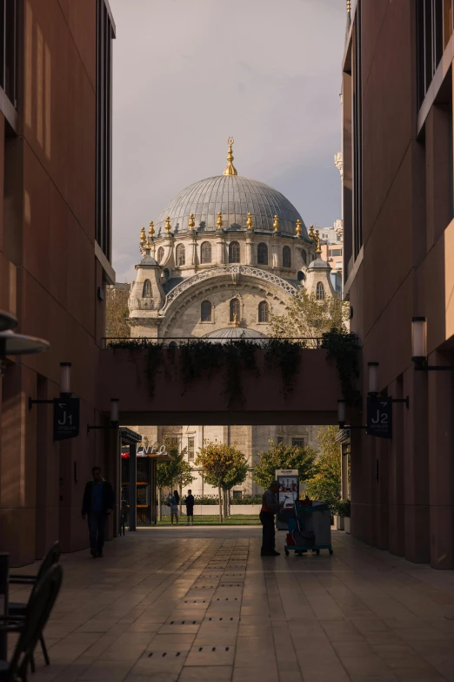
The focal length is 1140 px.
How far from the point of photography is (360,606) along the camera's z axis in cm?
1172

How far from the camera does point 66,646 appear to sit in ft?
29.8

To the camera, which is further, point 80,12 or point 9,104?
point 80,12

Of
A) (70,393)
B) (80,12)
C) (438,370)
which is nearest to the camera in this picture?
(438,370)

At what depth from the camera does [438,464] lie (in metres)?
16.2

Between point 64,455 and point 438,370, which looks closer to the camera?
point 438,370

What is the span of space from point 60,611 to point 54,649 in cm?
264

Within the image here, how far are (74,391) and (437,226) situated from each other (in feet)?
30.3

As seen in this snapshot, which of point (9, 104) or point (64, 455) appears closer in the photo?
point (9, 104)

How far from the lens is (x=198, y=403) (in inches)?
1077

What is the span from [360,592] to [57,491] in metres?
9.40

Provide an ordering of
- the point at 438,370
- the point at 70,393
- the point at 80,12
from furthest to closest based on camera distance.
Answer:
the point at 80,12, the point at 70,393, the point at 438,370

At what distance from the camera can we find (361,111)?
27.7m

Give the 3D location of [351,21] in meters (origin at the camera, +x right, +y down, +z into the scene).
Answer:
(3.33, -8.51, 30.33)

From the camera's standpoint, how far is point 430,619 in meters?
10.5

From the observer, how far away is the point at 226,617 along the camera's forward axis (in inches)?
430

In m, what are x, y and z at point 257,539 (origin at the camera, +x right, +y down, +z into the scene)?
(0.76, 5.02, 28.78)

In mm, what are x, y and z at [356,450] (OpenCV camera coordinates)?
(3300, 2800, 29078)

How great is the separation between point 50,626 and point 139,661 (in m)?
2.24

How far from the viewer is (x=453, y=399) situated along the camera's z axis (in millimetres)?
16547

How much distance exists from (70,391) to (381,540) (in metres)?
7.50

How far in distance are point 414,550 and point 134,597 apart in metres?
6.19

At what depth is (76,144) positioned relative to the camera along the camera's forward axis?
24.0 metres
